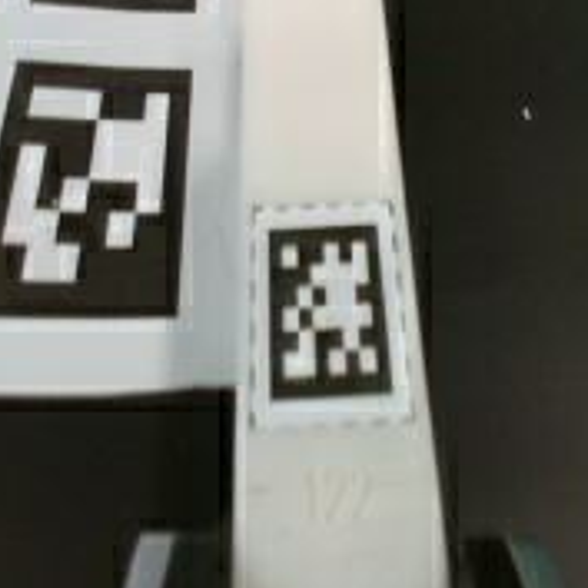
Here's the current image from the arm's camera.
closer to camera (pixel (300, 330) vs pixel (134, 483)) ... pixel (300, 330)
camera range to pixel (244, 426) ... 70 mm
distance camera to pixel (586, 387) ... 120 mm
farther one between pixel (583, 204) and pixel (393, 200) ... pixel (583, 204)
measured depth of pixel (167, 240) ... 128 mm
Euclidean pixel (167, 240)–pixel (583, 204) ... 108 mm
